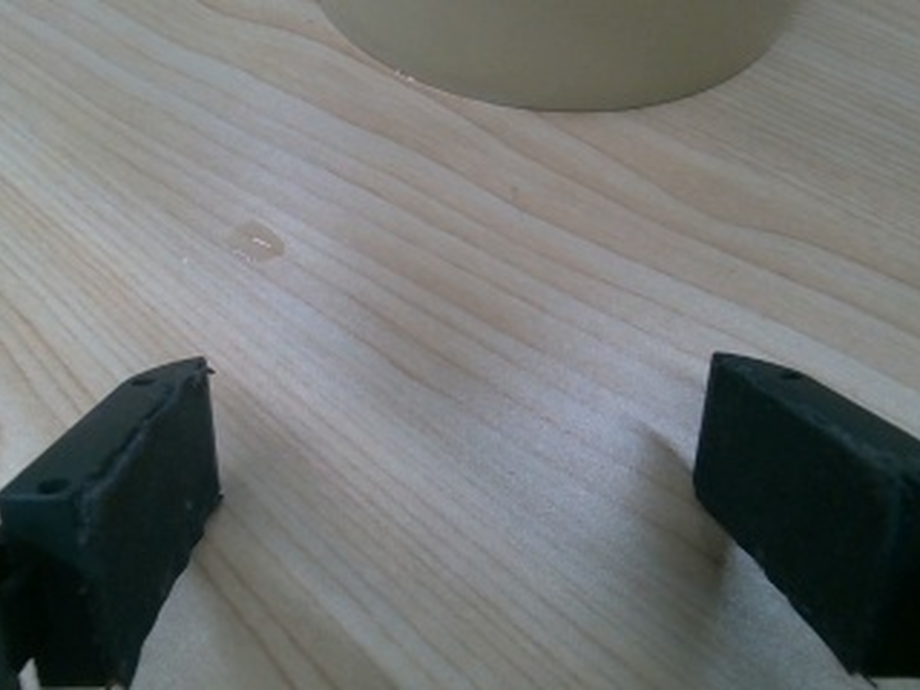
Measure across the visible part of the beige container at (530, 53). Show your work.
Real size ≈ 9.3 cm
Opposite edges: (369, 54), (760, 54)
Size in the image = 760 - 369 = 391 px
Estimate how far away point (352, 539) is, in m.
0.10
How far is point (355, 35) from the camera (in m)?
0.15
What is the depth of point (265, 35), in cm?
15.7
